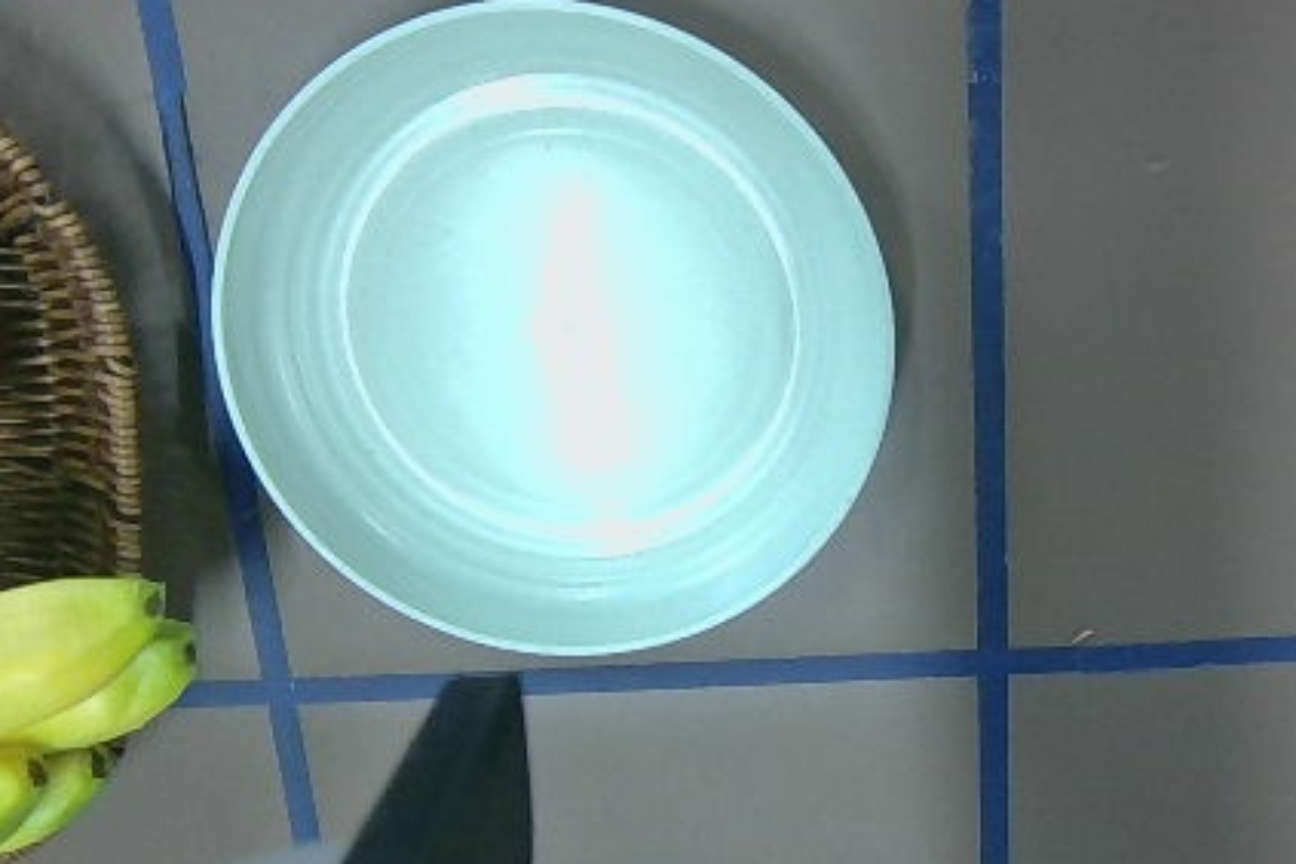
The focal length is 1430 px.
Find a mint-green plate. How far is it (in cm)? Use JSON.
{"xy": [559, 326], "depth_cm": 42.9}
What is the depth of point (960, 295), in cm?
43.4
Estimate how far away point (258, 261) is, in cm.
40.9
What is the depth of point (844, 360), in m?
0.421
